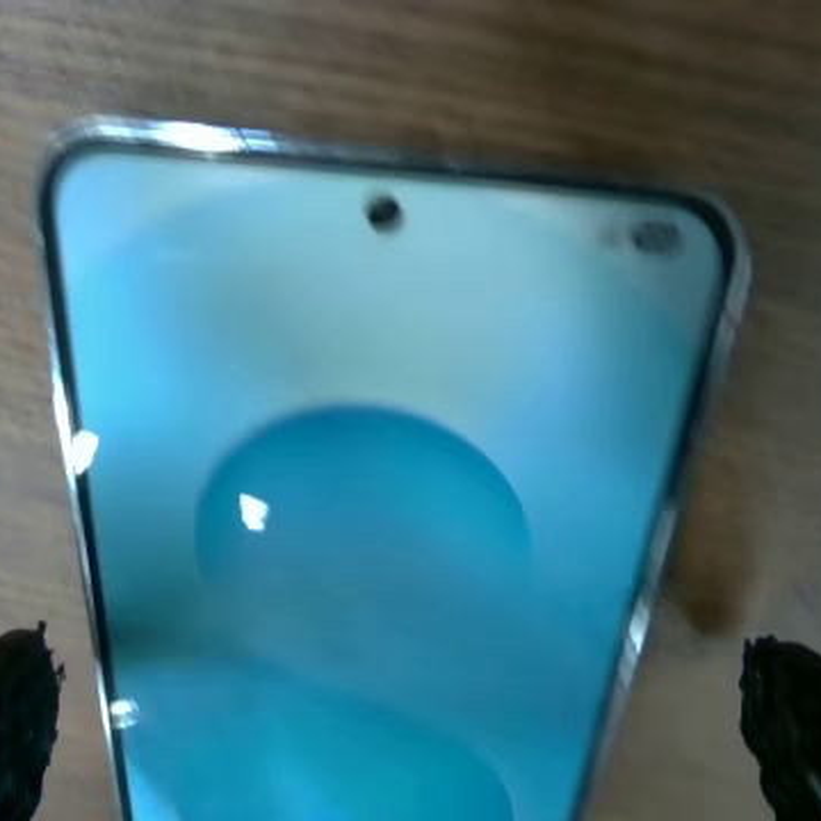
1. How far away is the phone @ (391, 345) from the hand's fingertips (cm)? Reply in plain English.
It measures 4.3 cm.
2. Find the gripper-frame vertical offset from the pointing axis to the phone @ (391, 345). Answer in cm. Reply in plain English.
Move the gripper 4.2 cm up.
